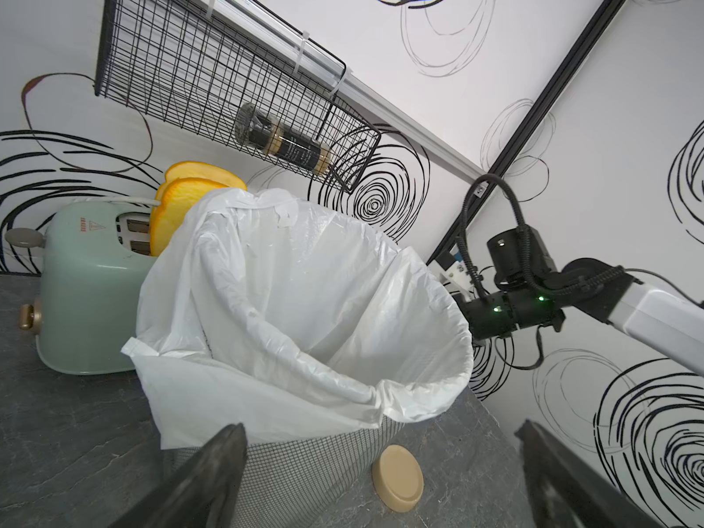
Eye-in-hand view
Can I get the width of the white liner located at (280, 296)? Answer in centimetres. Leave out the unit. 28.8
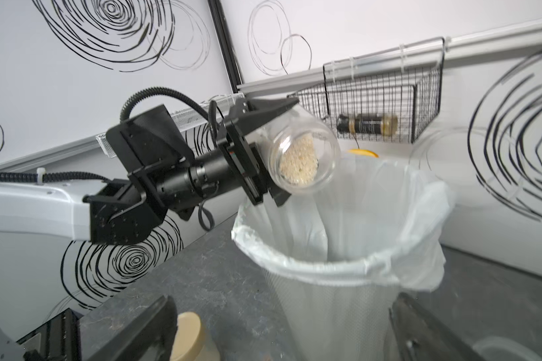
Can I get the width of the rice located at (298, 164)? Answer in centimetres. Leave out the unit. 4.4
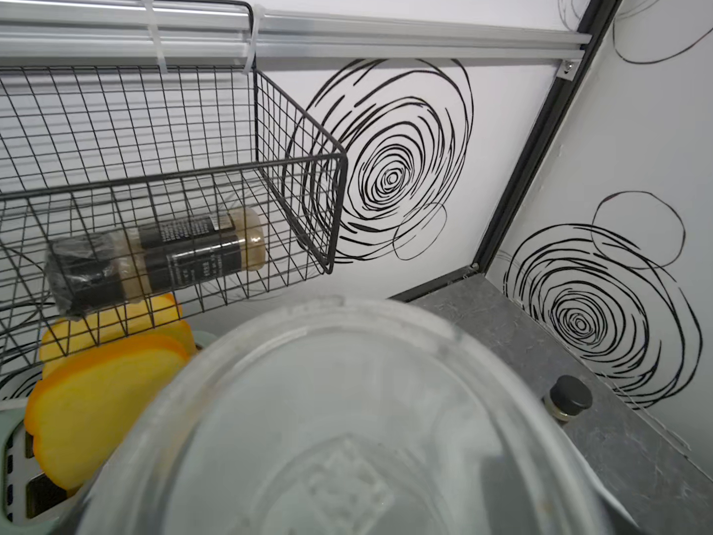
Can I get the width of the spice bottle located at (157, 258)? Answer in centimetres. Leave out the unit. 3.7
